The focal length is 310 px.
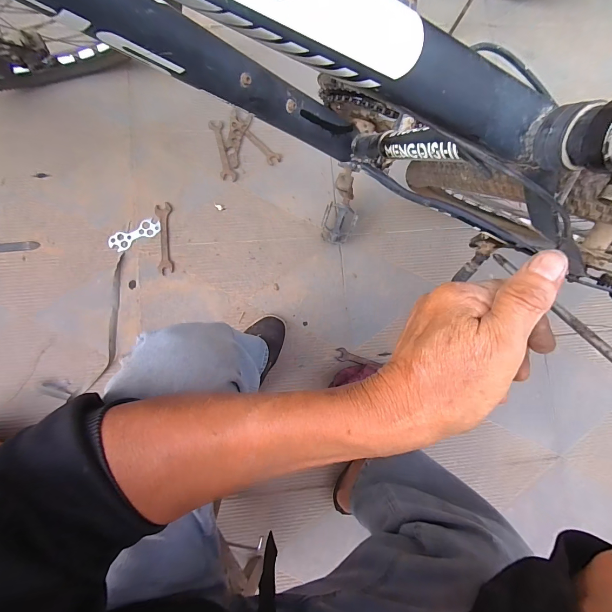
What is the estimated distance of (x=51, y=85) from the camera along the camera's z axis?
760 millimetres

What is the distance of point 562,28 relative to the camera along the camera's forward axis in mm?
909

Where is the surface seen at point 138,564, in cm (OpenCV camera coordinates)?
(-15.5, 23.9, 28.5)

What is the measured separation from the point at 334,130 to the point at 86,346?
29.55 inches

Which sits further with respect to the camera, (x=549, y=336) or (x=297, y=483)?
(x=297, y=483)

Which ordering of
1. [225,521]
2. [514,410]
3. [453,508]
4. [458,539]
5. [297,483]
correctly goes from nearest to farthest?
[458,539], [453,508], [225,521], [297,483], [514,410]

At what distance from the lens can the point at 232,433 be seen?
0.173 m

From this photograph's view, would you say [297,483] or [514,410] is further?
[514,410]

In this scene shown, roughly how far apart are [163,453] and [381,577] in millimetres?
305

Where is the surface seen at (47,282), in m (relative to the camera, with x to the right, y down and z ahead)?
(-0.608, -0.055, 0.724)

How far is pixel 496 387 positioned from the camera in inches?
5.75

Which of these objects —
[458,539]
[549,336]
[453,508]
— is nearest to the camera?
[549,336]

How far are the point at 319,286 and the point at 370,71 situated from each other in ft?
2.000

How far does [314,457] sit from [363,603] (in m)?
0.271

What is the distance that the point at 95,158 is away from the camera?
0.776 m

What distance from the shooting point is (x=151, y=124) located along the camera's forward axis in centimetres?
79.2

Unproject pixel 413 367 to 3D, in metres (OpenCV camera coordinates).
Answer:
(0.057, 0.033, 0.163)

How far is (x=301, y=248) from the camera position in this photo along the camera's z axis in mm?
766

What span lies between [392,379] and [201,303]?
2.121 feet

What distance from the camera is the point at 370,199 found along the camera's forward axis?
2.536 feet

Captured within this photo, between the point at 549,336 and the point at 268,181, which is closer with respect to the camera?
the point at 549,336

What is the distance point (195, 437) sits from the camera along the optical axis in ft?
0.580

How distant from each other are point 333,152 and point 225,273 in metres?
0.401
